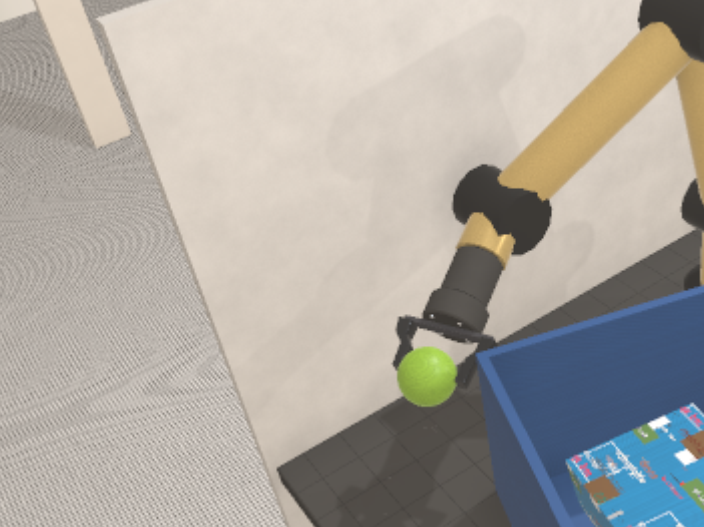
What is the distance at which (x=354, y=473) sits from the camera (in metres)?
1.177

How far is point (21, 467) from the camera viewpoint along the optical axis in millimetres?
2188

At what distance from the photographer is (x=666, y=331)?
1.012 metres

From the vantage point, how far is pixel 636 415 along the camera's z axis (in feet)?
3.537

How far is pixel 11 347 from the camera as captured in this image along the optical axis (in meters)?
2.553

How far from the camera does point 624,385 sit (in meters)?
1.045

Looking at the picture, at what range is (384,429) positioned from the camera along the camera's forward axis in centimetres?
122.6
